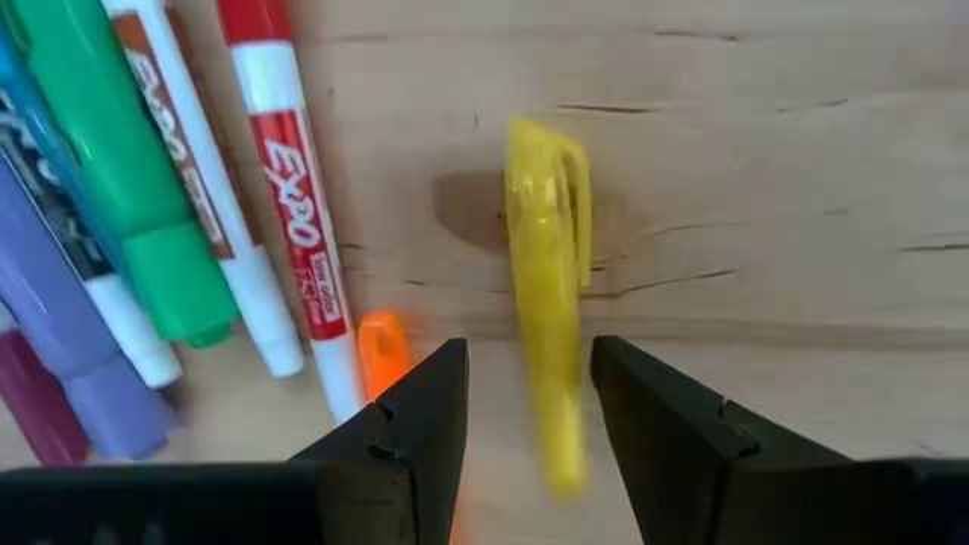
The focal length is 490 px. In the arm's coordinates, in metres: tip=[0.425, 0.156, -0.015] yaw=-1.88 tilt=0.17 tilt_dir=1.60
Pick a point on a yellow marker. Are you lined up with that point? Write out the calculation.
Yellow marker: at (548, 273)
Where the gripper would land: (540, 356)
Error right in the image ~ 0.001 m
Error up in the image ~ 0.027 m
Image right, in the arm's axes = (cos(yaw), sin(yaw)) = (cos(-1.88), sin(-1.88)) = (-0.304, -0.953)
Image up, in the arm's axes = (-sin(yaw), cos(yaw)) = (0.953, -0.304)
Move = error right * image right + error up * image up = 0.001 * (-0.304, -0.953) + 0.027 * (0.953, -0.304) = (0.025, -0.009) m
New position = tip + move = (0.425, 0.156) + (0.025, -0.009) = (0.450, 0.147) m
Length of the move = sqrt(0.025**2 + (-0.009)**2) = 0.027 m
Lined up (within 0.02 m)? 0.027 >= 0.02, so no
